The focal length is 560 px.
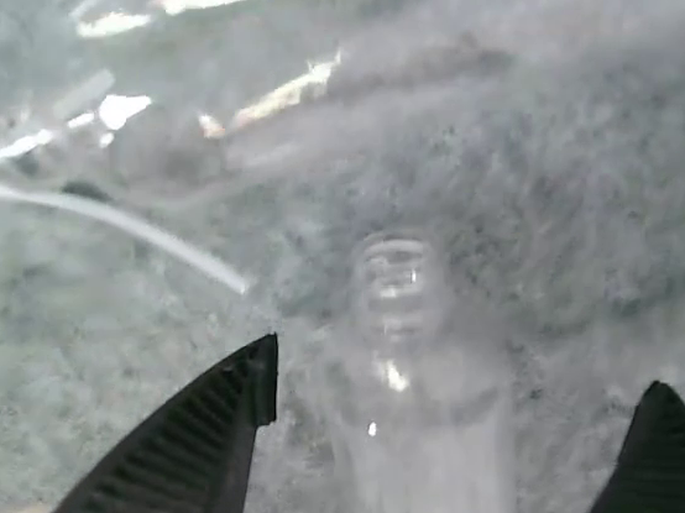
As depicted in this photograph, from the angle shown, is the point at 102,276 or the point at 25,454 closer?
the point at 102,276

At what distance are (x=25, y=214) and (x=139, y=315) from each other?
3.5cm

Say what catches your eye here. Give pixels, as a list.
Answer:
- clear bottle (404, 303)

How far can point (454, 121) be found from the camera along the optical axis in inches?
4.77

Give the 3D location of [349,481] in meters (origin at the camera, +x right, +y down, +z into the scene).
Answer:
(0.002, 0.068, 0.168)

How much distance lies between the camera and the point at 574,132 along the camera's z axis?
12.2cm

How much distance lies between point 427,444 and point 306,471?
0.038 metres

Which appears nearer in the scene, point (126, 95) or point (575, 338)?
point (126, 95)

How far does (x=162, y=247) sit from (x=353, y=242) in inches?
1.80

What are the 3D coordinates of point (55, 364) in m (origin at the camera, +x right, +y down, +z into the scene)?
(-0.079, 0.029, 0.152)

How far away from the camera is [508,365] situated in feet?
0.485

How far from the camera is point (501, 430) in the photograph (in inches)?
6.19

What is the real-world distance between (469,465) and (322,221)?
8.6cm

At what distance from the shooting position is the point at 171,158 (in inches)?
4.87

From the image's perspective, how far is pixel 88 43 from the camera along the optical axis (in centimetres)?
11.5

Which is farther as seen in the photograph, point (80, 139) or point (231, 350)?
point (231, 350)

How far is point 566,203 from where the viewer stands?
12.9cm

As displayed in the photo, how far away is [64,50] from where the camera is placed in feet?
0.379
